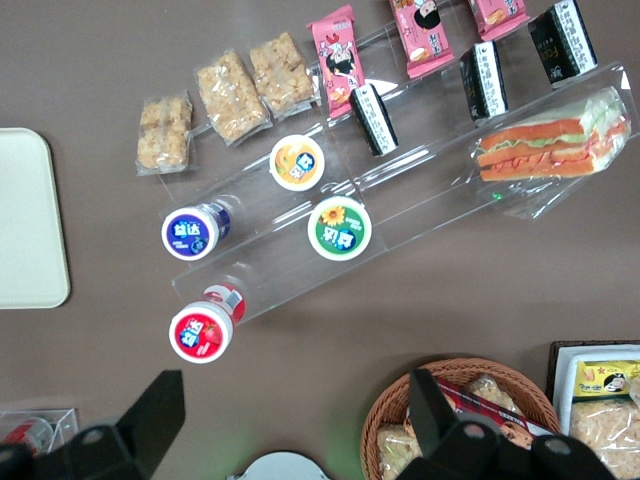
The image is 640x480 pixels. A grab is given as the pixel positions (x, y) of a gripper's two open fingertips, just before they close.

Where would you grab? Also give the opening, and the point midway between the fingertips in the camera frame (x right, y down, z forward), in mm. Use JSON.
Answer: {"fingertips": [[350, 133], [393, 111]], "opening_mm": 52, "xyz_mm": [53, -131, 428]}

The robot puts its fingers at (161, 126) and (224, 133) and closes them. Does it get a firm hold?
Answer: No

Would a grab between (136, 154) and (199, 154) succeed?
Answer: Yes

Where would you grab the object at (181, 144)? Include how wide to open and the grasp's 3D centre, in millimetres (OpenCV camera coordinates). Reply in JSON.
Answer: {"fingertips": [[135, 124], [197, 152]], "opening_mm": 90, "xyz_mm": [-213, -138, 517]}

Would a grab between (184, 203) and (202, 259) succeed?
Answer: Yes

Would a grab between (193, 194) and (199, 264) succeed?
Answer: Yes

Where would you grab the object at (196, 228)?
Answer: [[183, 199], [213, 260]]

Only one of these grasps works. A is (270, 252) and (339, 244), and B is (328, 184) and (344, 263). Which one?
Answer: B

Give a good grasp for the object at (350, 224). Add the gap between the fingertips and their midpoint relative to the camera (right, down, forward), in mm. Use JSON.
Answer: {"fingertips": [[299, 231], [379, 217]], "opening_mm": 75, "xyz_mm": [14, -15, 359]}

